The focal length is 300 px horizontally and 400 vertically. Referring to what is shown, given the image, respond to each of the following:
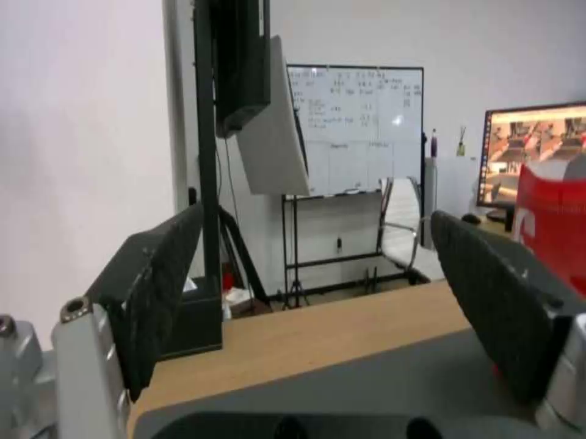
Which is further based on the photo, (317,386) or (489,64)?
(489,64)

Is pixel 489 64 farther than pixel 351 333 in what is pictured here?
Yes

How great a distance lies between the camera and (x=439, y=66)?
135.33 inches

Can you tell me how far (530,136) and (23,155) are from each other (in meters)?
1.867

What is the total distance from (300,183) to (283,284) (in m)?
1.522

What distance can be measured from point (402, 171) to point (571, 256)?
315.8 cm

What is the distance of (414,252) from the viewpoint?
7.443ft

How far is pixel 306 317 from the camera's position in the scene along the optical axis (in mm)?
763

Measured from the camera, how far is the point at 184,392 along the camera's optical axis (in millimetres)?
519

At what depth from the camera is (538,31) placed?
148.88 inches

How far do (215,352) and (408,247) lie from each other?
2091mm

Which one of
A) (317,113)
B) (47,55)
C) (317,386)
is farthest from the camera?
(317,113)

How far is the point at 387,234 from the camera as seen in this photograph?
8.411ft

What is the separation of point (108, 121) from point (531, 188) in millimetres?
778

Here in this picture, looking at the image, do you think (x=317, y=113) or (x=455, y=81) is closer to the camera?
(x=317, y=113)

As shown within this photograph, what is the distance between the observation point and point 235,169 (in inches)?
115.49

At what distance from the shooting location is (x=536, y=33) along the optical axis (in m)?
3.774

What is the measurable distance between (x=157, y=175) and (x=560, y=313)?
719 mm

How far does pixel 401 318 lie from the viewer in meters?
0.738

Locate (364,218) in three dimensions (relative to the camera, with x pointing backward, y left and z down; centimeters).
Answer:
(-345.7, -82.2, -1.3)

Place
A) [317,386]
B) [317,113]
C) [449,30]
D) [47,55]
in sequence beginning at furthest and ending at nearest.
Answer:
1. [449,30]
2. [317,113]
3. [47,55]
4. [317,386]

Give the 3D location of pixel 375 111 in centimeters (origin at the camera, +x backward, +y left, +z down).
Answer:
(-316.4, -87.7, -87.2)

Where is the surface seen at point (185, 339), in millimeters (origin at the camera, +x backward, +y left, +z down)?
(-606, 221, 184)
